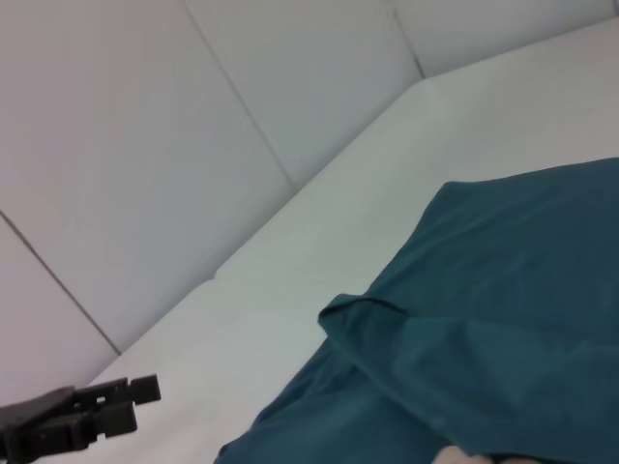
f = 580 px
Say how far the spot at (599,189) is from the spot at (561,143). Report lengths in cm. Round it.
Best guess: 13cm.
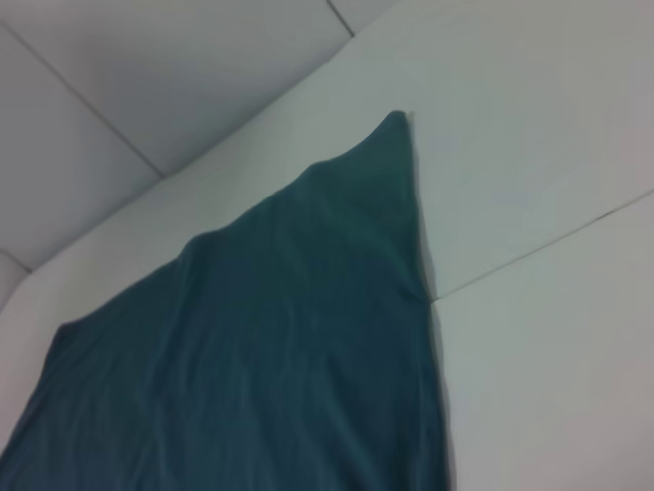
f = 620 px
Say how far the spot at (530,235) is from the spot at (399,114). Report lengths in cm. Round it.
Best guess: 26cm.
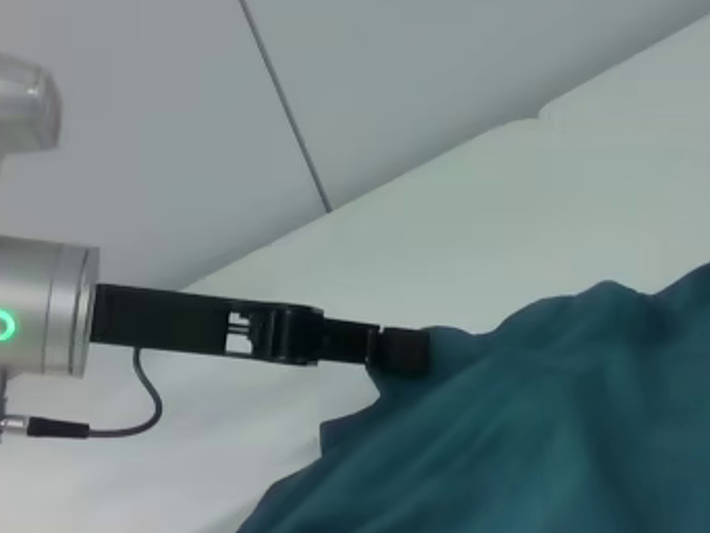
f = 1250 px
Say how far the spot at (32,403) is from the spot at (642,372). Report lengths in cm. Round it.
Best guess: 41cm.
